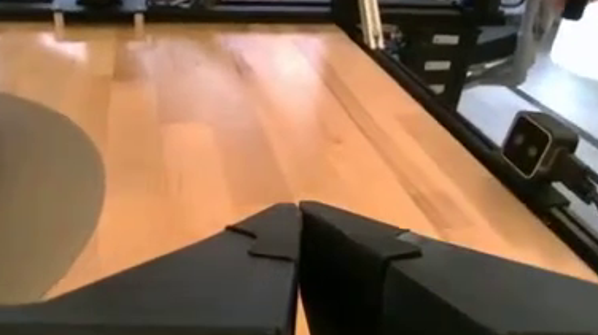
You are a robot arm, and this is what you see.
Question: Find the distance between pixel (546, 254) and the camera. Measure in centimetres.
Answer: Relative to the camera, pixel (546, 254) sits at a depth of 37.0 cm.

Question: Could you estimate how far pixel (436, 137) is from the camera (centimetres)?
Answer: The range from the camera to pixel (436, 137) is 50.5 cm.

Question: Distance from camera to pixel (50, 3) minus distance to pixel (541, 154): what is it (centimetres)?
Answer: The distance from the camera to pixel (50, 3) exceeds that to pixel (541, 154) by 28.0 cm.

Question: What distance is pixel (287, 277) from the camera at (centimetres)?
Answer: From the look of it, pixel (287, 277) is 6.4 cm from the camera.

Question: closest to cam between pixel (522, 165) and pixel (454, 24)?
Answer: Between pixel (522, 165) and pixel (454, 24), the lens is nearest to pixel (522, 165).

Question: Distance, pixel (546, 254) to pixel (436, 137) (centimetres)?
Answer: Measured point to point, pixel (546, 254) and pixel (436, 137) are 16.5 cm apart.

